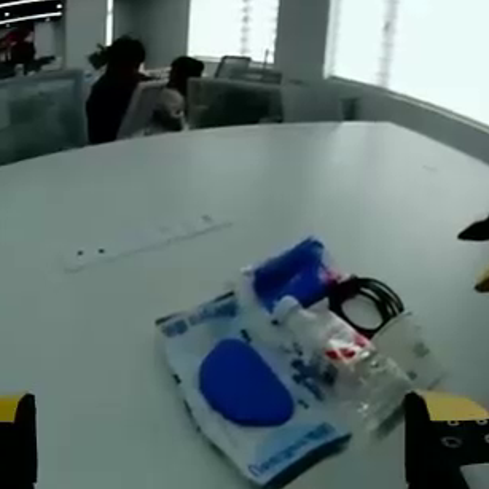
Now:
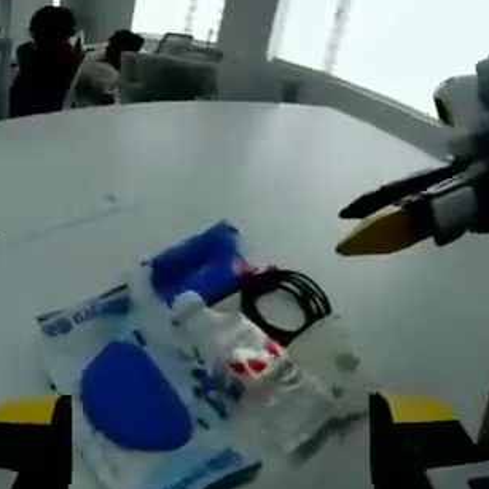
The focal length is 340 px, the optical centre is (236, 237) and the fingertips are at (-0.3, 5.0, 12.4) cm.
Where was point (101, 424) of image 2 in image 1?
[218, 405]
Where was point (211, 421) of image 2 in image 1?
[309, 401]
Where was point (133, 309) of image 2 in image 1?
[239, 312]
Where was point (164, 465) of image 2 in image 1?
[272, 437]
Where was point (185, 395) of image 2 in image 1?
[286, 381]
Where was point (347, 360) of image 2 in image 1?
[420, 348]
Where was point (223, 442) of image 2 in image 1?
[319, 418]
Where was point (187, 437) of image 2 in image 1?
[289, 414]
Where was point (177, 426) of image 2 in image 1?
[281, 405]
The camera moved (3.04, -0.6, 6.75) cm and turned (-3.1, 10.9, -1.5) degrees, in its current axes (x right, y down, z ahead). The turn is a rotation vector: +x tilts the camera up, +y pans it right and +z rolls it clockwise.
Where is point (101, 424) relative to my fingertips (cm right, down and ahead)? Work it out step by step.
In image 1: (218, 405)
Lens distortion: too large to triangulate
Depth by eye ≈ 22.2 cm
Right of the camera ≈ -10.6 cm
Down from the camera ≈ 14.7 cm
Offset = (right, down, depth) - fingertips = (-10.6, 14.7, 22.2) - (-0.3, 5.0, 12.4) = (-10.3, 9.7, 9.8) cm
Between the fingers? no
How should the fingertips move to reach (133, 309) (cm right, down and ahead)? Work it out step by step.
In image 1: (239, 312)
Lens distortion: too large to triangulate
Depth by eye ≈ 32.1 cm
Right of the camera ≈ -10.3 cm
Down from the camera ≈ 7.2 cm
Offset = (right, down, depth) - fingertips = (-10.3, 7.2, 32.1) - (-0.3, 5.0, 12.4) = (-10.0, 2.2, 19.7) cm
Between the fingers? no
